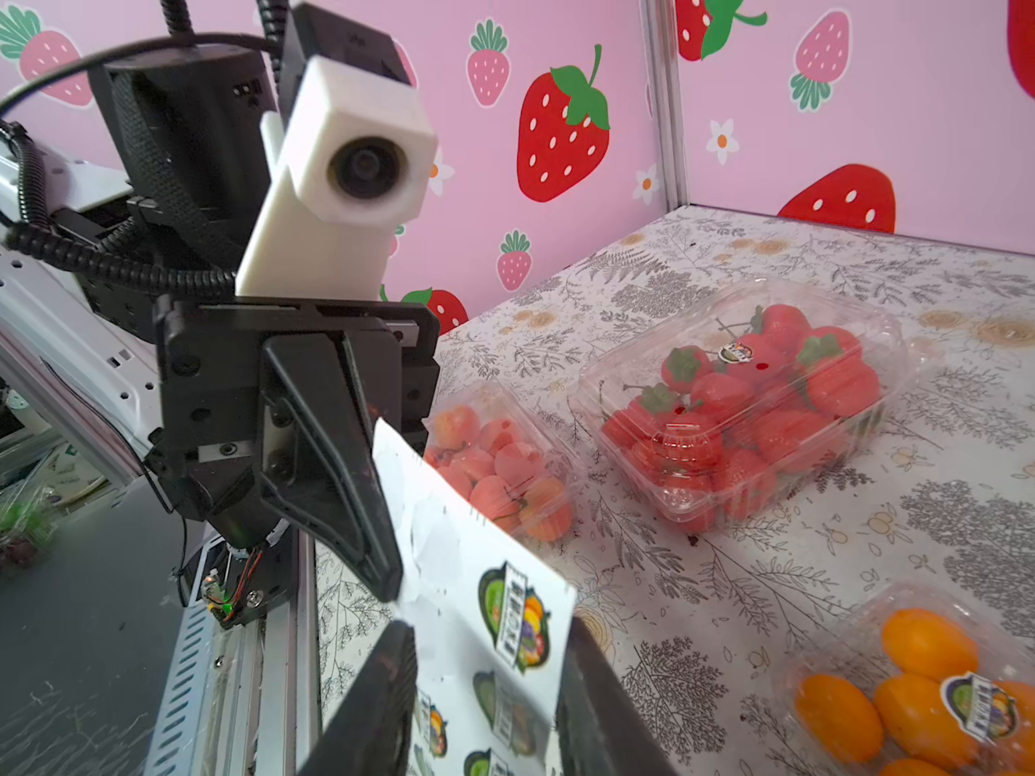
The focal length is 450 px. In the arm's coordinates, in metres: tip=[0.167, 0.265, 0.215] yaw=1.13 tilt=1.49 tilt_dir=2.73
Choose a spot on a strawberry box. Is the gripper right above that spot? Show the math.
Strawberry box: at (748, 393)
Where the gripper would land: (483, 648)
Offset right in the image ≈ 0.158 m
Offset up in the image ≈ 0.218 m
Image right, in the arm's axes = (cos(yaw), sin(yaw)) = (cos(1.13), sin(1.13)) = (0.427, 0.904)
Image up, in the arm's axes = (-sin(yaw), cos(yaw)) = (-0.904, 0.427)
Move = offset right × image right + offset up × image up = 0.158 × (0.427, 0.904) + 0.218 × (-0.904, 0.427) = (-0.130, 0.236) m
Goal = tip + move = (0.167, 0.265) + (-0.130, 0.236) = (0.037, 0.501) m
Distance to move = √((-0.130)² + 0.236²) = 0.269 m
Lined up (within 0.02 m)? 0.269 ≥ 0.02, so no
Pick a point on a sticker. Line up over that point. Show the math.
Sticker: at (984, 708)
Where the gripper would land: (483, 648)
Offset right in the image ≈ 0.164 m
Offset up in the image ≈ 0.040 m (measured parallel to the ground, though from here the point appears below the landing spot)
Image right, in the arm's axes = (cos(yaw), sin(yaw)) = (cos(1.13), sin(1.13)) = (0.427, 0.904)
Image up, in the arm's axes = (-sin(yaw), cos(yaw)) = (-0.904, 0.427)
Move = offset right × image right + offset up × image up = 0.164 × (0.427, 0.904) + 0.040 × (-0.904, 0.427) = (0.034, 0.165) m
Goal = tip + move = (0.167, 0.265) + (0.034, 0.165) = (0.201, 0.430) m
Distance to move = √(0.034² + 0.165²) = 0.168 m
Lined up before moving (within 0.02 m)? 0.168 ≥ 0.02, so no
